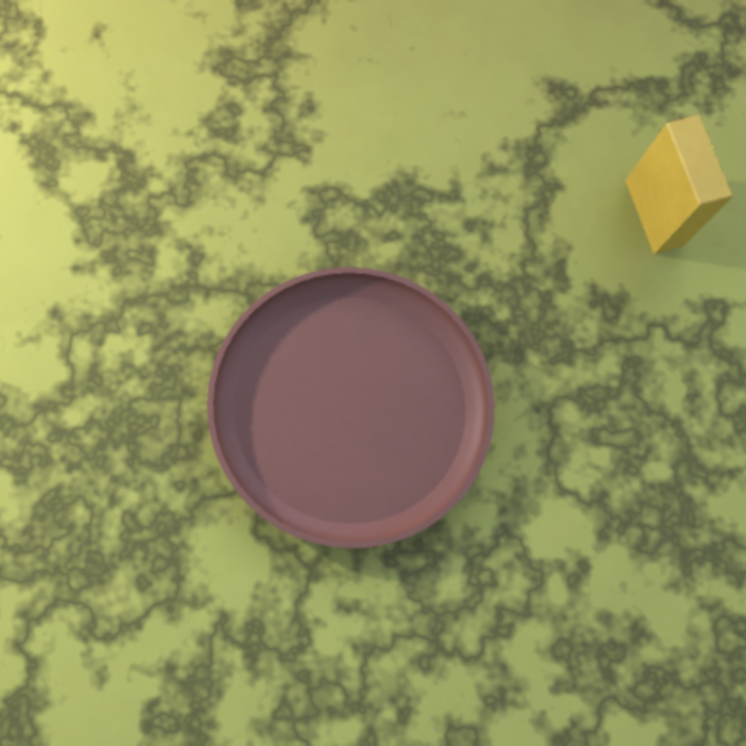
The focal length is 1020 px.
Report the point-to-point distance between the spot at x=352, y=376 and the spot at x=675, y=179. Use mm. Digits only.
209

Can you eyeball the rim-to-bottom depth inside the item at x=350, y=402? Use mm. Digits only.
12

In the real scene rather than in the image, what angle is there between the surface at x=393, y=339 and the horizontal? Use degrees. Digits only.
0

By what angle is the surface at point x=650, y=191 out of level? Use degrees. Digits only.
90

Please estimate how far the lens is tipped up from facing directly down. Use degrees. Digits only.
15

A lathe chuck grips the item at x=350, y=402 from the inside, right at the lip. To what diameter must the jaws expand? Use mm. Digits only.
155

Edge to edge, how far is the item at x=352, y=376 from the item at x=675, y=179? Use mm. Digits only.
126

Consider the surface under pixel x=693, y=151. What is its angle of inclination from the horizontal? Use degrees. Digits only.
0

